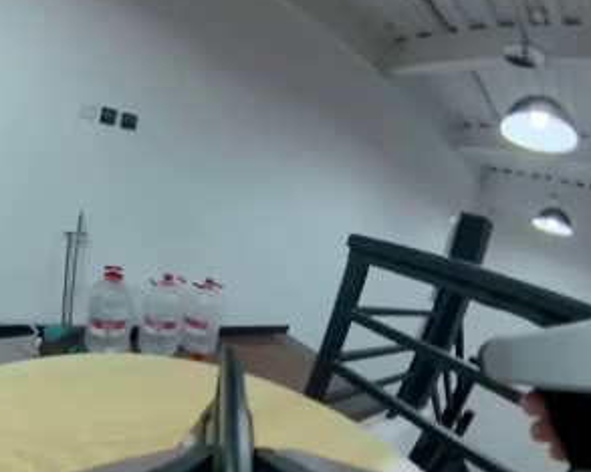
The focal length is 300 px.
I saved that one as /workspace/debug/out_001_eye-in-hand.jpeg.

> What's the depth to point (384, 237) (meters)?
3.36 m.
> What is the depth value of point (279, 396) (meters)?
0.38 m.
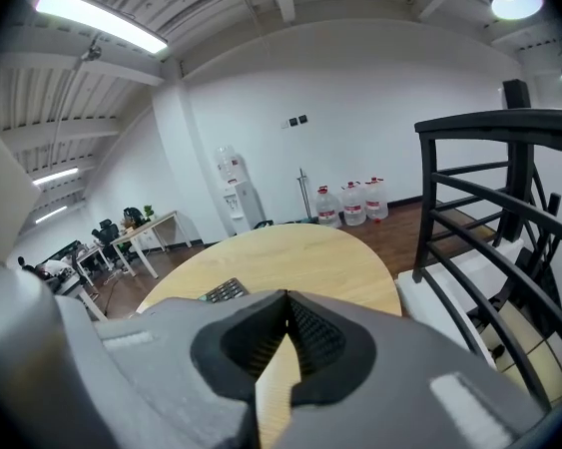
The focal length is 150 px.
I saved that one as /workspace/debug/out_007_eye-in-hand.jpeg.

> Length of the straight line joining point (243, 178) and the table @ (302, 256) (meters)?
1.66 m.
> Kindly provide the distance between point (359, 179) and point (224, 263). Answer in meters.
1.81 m.
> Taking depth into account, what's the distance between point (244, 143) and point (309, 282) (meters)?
1.88 m.
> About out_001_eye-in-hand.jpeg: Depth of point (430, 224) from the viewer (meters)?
4.10 m.
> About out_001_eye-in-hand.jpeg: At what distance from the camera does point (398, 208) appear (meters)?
3.44 m.
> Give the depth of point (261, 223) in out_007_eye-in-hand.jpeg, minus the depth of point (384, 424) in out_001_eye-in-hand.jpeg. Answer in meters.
0.50 m.
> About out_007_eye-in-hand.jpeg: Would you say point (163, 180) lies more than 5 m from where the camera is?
No.
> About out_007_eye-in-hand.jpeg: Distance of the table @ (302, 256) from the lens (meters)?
0.36 m.
